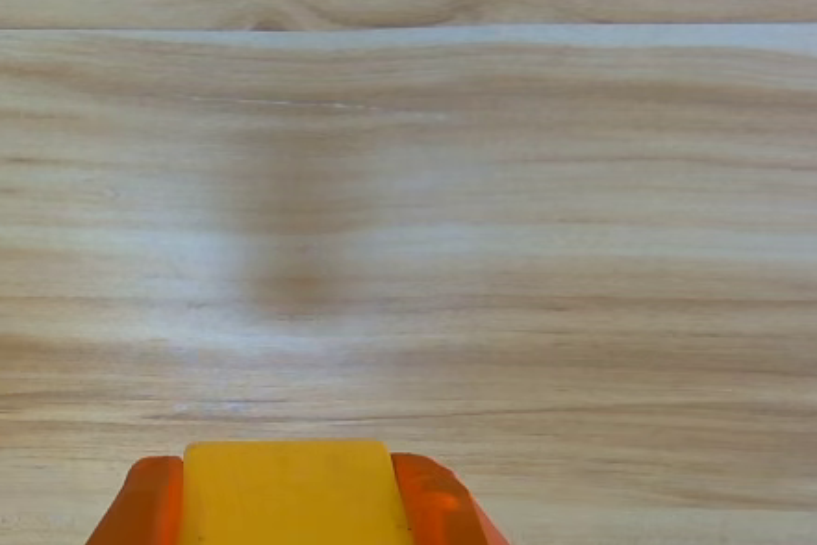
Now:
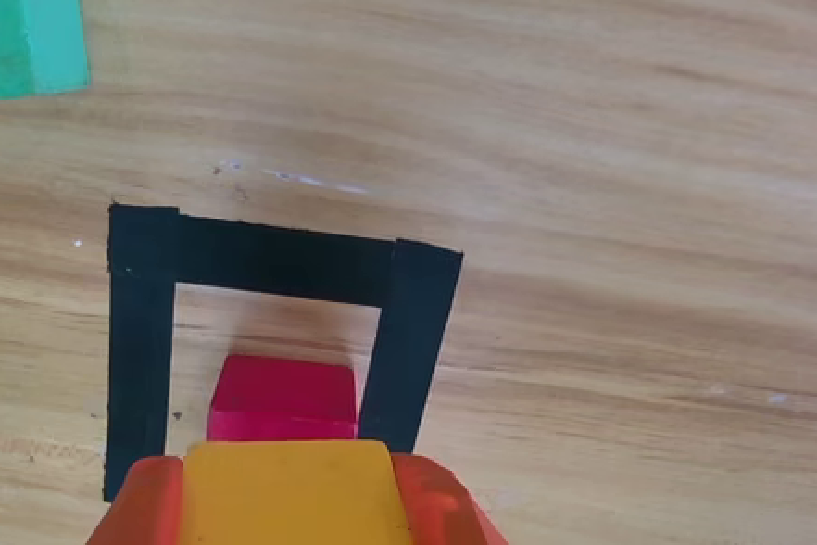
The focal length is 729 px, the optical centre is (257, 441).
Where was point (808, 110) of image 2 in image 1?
[137, 175]
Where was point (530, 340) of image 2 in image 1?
[10, 385]
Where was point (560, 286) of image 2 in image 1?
[13, 338]
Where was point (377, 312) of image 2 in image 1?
out of view
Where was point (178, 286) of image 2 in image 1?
out of view
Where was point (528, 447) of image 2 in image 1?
[51, 473]
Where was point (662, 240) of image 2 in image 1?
[74, 291]
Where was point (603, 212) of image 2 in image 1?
[18, 275]
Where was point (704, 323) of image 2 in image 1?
[142, 353]
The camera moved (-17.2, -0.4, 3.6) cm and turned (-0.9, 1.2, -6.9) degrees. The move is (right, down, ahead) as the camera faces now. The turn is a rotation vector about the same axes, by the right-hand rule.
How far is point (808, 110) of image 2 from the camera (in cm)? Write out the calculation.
Same point in image 1: (137, 175)
Lens distortion: too large to triangulate
Depth by eye ≈ 18.3 cm
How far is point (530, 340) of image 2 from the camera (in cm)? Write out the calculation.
Same point in image 1: (10, 385)
Lens distortion: small
With the camera's turn undone = (10, 385) rotated by (0.9, -1.2, 6.9) degrees = (2, 343)
Shift in x = 2 - 530 = -528 px
Pixels from centre = 2 - 257 = -255 px
Depth = (focal length × move right - pixels from centre × move ahead) / shift = (729 × (-17.2) - (-255) × 3.6) / (-528) = (-12538.8 - (-918)) / (-528) = -11620.8 / (-528) = 22.0 cm
